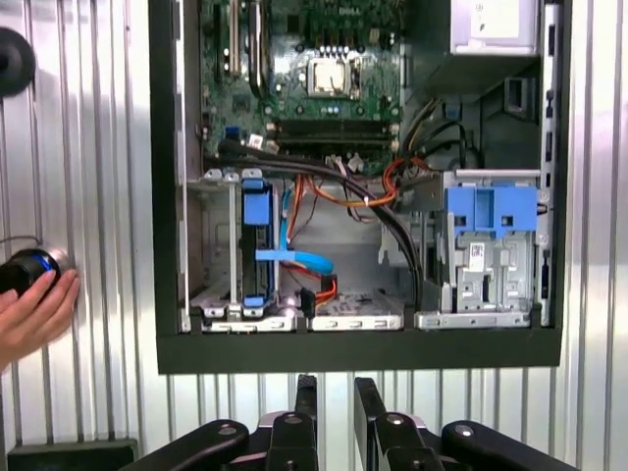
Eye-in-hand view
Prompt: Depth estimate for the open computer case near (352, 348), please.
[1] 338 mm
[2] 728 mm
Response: 1

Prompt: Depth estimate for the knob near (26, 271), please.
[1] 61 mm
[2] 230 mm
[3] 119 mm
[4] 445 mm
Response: 4

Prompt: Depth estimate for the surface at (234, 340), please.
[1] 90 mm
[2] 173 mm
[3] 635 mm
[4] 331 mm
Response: 4

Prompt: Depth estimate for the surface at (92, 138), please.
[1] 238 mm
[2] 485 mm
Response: 2

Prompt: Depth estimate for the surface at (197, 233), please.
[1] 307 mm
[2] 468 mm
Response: 2

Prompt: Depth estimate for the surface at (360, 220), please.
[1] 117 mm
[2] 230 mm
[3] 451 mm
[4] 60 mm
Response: 3

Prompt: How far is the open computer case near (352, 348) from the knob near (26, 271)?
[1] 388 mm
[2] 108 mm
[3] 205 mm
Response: 1

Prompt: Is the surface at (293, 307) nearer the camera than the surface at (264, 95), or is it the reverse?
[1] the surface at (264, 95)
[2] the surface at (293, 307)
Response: 2

